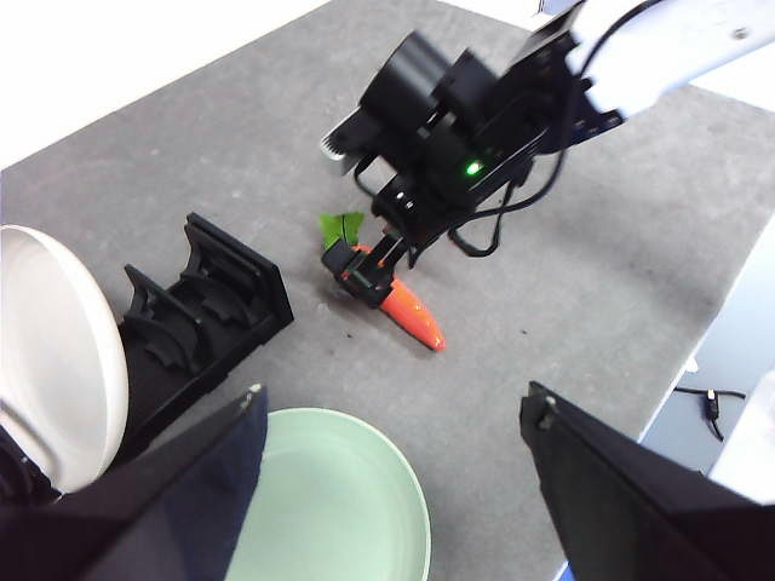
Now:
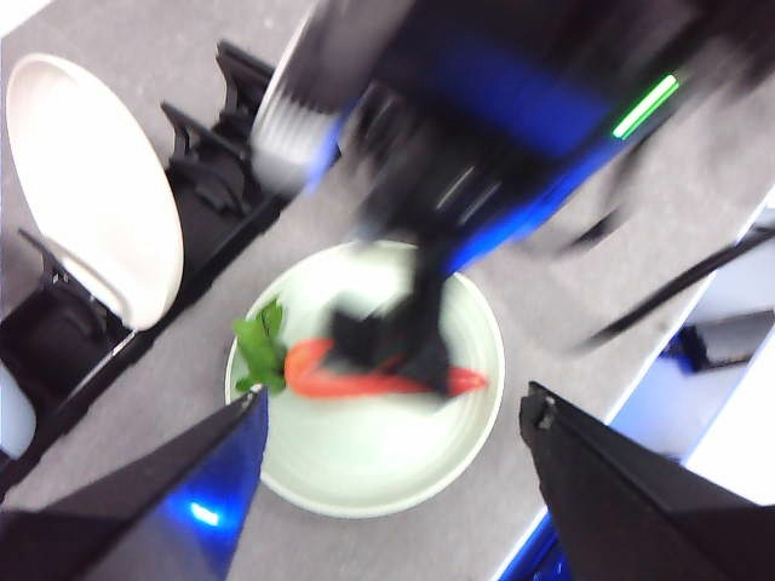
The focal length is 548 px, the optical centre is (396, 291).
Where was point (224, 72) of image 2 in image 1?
[190, 239]
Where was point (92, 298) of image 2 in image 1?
[25, 459]
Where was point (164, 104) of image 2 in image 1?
[127, 266]
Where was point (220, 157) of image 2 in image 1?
[175, 317]
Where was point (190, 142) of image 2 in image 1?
[148, 300]
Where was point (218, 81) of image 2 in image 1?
[182, 242]
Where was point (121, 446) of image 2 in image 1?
out of view
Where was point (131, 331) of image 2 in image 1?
[60, 494]
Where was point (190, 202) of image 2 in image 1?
[140, 357]
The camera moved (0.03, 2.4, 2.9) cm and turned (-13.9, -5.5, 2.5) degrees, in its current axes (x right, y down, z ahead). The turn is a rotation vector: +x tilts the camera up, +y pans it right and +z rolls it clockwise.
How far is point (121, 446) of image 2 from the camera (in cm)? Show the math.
In image 1: out of view, so can't triangulate
Depth by eye: about 41.7 cm
